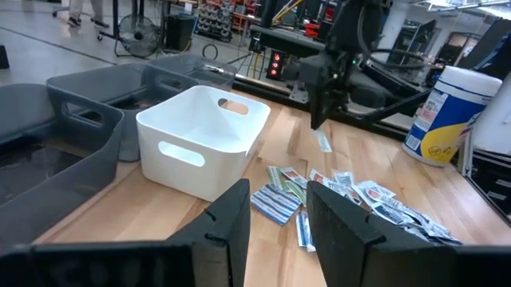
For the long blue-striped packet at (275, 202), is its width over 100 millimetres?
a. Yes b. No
b.
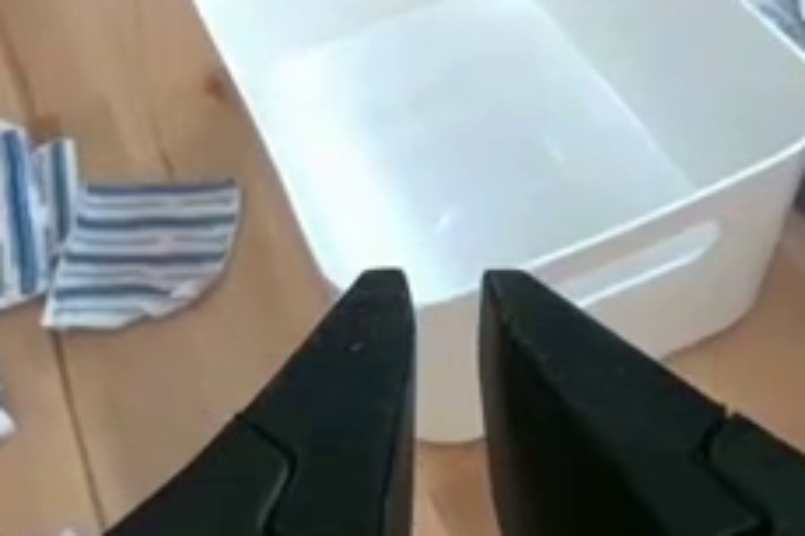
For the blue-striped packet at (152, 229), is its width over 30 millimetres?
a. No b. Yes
b.
